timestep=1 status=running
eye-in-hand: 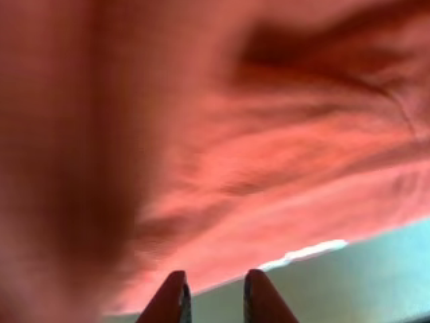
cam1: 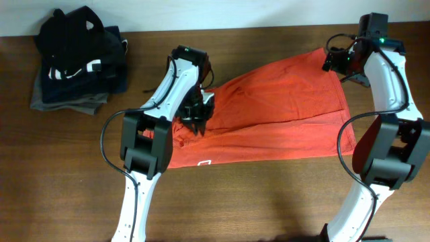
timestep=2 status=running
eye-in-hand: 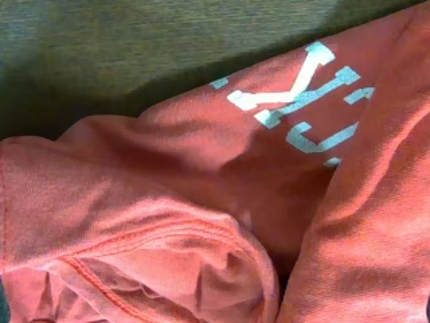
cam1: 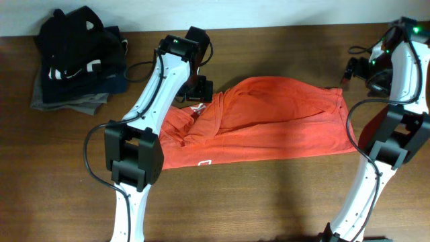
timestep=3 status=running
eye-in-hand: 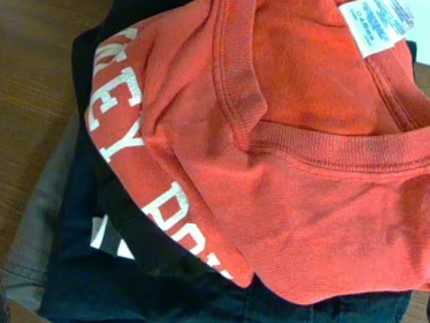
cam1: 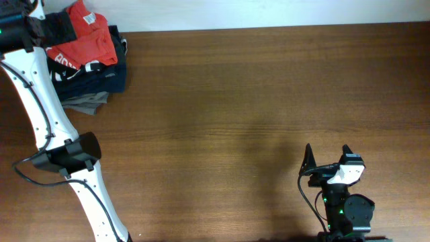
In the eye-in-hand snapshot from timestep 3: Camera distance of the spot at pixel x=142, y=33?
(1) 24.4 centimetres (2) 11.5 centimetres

1

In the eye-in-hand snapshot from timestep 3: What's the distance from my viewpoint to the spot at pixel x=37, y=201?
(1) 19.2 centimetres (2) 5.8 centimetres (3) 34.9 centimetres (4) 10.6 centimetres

3

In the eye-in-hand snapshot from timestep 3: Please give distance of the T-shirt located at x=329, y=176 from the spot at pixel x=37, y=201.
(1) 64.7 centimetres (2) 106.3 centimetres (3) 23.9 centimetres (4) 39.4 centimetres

3

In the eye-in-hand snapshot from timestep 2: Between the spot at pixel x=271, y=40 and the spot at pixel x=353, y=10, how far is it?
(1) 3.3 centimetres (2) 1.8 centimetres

1

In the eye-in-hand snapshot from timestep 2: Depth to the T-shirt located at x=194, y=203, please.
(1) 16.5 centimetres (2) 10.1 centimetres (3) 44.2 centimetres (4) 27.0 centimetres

1

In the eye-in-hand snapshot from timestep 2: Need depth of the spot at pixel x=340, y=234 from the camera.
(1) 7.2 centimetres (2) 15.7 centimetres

2

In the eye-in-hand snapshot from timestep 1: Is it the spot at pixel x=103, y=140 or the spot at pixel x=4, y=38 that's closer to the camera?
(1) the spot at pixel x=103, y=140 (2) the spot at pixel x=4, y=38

2

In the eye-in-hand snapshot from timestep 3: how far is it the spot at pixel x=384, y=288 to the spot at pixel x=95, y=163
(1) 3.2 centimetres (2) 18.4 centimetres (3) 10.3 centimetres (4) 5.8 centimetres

2

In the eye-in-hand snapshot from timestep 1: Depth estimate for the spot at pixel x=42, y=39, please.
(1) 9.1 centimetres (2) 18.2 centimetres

1

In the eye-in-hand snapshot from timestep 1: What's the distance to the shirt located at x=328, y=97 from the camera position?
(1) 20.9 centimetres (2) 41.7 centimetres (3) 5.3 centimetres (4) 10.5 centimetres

4

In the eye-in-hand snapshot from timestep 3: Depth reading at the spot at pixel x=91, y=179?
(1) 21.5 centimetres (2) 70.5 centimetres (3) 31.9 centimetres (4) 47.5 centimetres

3

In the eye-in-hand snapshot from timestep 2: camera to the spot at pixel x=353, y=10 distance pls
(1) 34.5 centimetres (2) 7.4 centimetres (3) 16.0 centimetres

3

